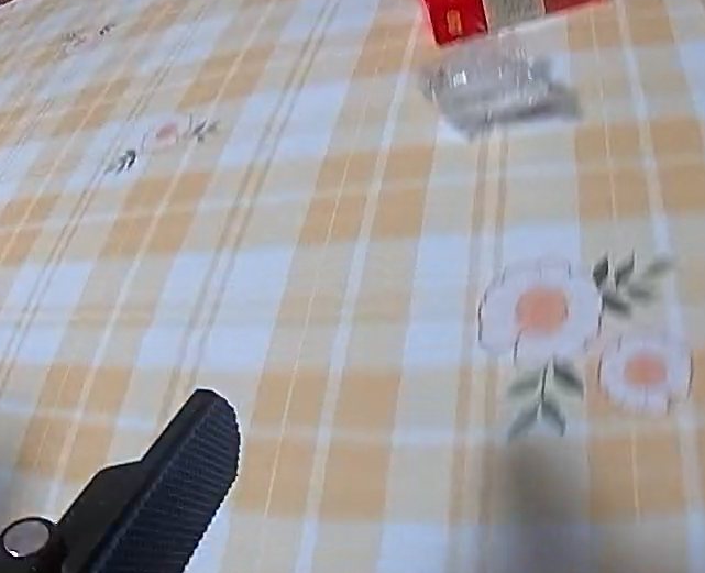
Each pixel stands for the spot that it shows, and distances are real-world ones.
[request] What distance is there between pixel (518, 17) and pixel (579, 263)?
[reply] 15.4 cm.
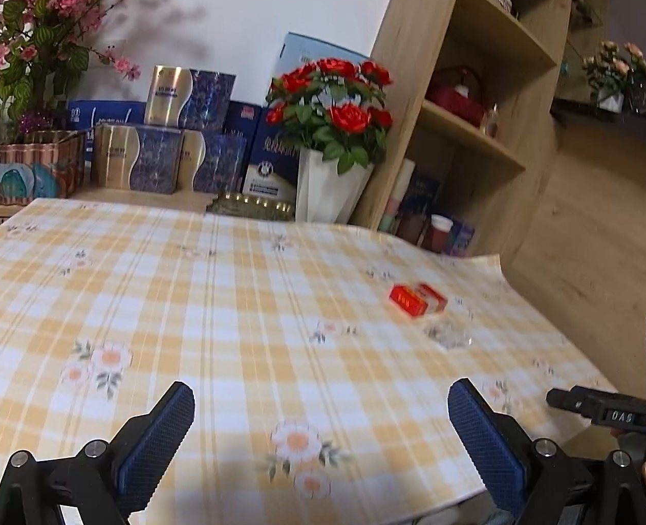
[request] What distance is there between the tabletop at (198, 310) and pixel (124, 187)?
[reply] 57.5 cm.
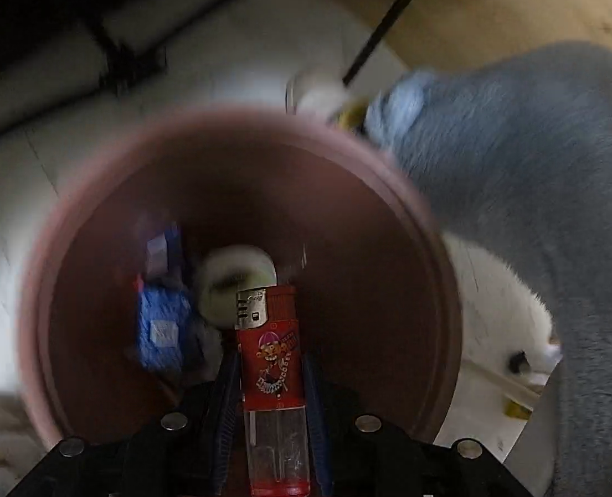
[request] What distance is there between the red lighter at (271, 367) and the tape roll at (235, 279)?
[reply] 20.0 cm.
